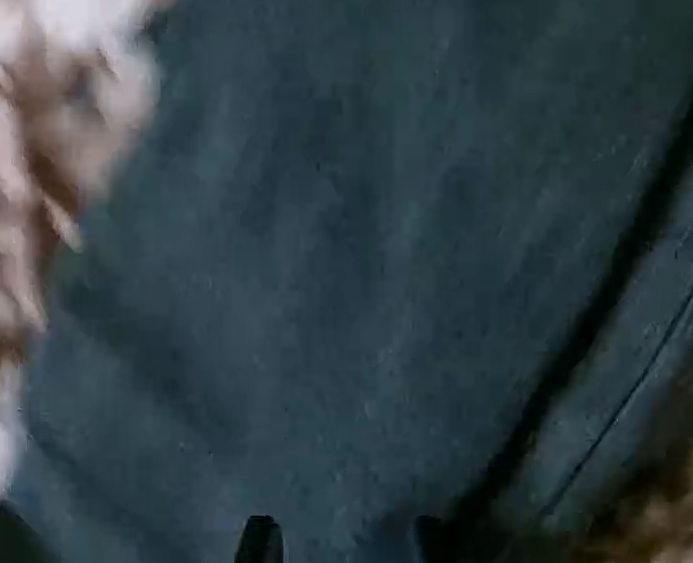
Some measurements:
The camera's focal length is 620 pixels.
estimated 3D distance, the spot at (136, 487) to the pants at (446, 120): 145 millimetres
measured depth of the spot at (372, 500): 148 millimetres
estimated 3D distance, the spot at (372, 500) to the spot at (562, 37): 120 millimetres
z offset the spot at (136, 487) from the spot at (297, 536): 26 millimetres
